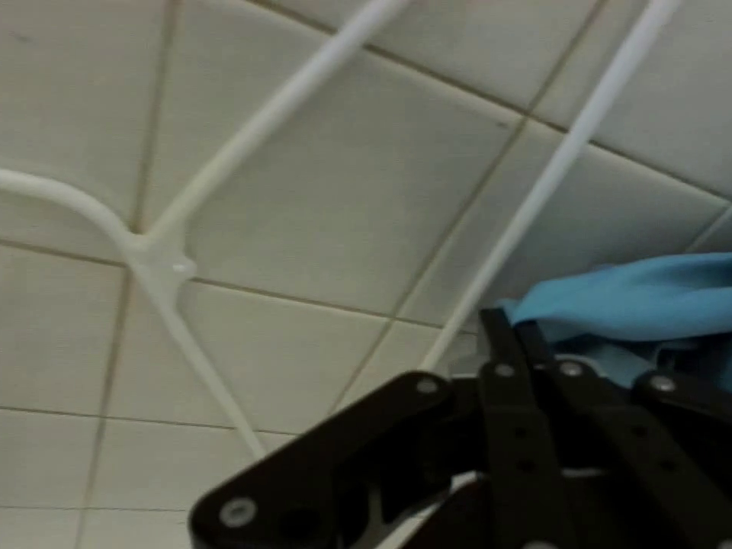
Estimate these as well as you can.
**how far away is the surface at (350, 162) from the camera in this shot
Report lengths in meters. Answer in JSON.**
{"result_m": 0.194}

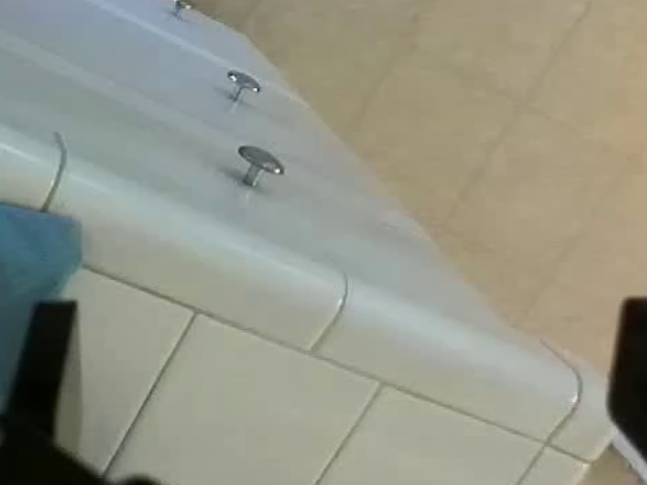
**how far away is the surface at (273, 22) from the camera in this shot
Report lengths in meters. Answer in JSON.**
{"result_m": 1.370}

